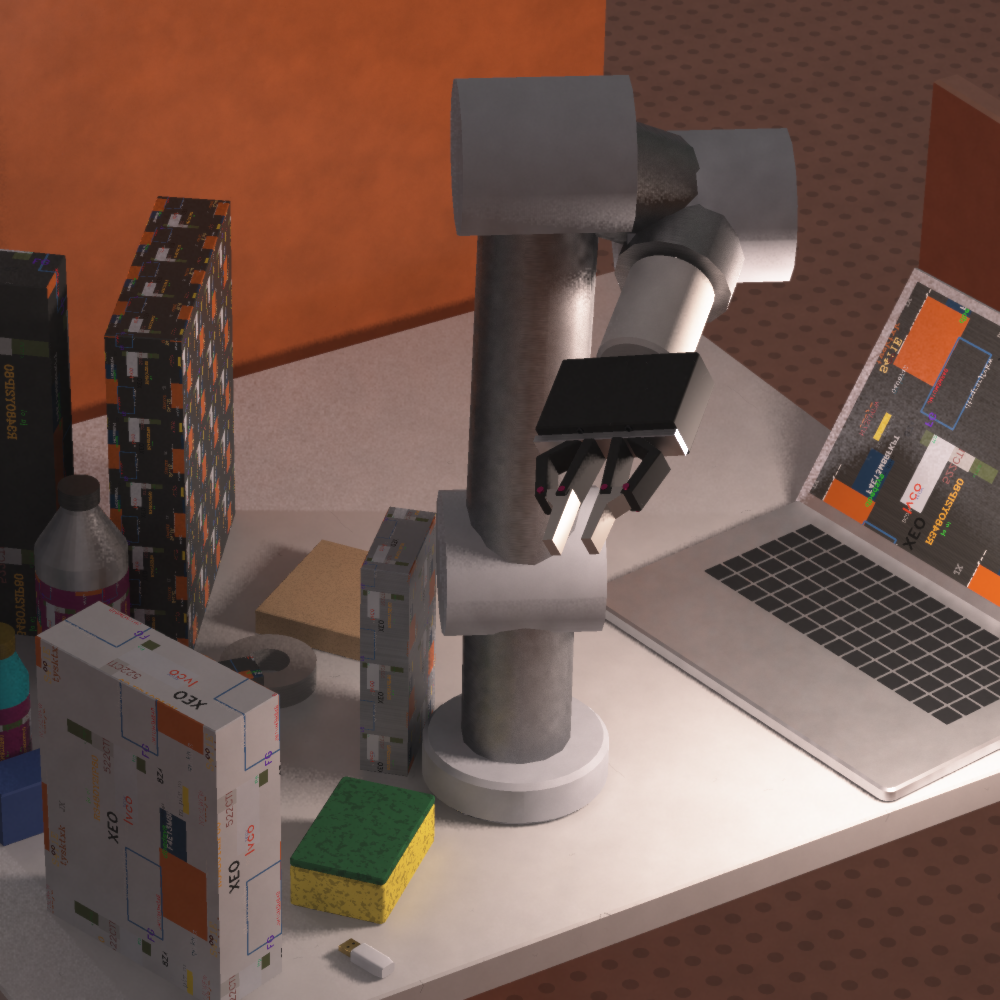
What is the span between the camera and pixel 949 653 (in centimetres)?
314.7

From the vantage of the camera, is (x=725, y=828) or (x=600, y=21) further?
(x=600, y=21)

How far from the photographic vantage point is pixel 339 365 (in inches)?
138.84

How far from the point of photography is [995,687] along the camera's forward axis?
3.109m

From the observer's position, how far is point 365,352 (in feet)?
11.635

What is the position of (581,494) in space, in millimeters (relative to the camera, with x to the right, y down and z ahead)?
(50, -3, 2622)

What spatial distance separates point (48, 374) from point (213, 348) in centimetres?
15.2

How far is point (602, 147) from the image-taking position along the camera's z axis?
8.676 feet

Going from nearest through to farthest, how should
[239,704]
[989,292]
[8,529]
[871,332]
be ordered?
[239,704]
[8,529]
[989,292]
[871,332]

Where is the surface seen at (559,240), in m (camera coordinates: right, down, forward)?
(0.038, -0.165, 2.692)

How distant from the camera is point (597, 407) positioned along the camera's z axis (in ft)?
8.661

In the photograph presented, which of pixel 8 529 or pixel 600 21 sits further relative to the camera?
pixel 600 21

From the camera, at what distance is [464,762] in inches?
117.15

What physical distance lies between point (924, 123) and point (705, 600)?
2309mm

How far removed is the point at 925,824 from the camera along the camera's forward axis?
119.07 inches

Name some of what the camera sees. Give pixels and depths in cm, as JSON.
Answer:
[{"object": "sponge", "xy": [362, 850], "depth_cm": 287.6}]

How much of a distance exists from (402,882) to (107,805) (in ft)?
0.755

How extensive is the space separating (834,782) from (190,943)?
513 millimetres
